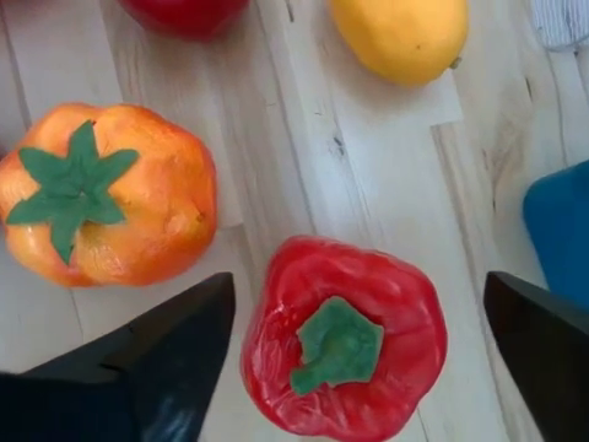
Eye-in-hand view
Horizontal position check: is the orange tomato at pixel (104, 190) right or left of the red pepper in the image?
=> left
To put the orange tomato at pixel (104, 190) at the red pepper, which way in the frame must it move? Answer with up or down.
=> down
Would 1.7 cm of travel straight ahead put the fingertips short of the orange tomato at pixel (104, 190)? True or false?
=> true
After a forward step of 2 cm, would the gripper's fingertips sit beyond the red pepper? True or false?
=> true
